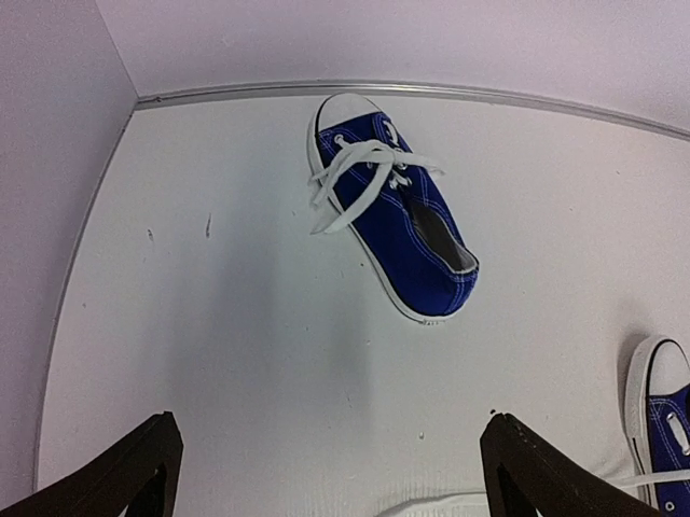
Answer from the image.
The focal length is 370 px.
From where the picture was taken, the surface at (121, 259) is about thirty-two centimetres away.
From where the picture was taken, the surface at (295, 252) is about thirty-two centimetres away.
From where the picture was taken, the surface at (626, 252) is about thirty-one centimetres away.
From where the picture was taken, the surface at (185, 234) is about thirty-three centimetres away.
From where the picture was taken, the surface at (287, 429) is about twenty-five centimetres away.
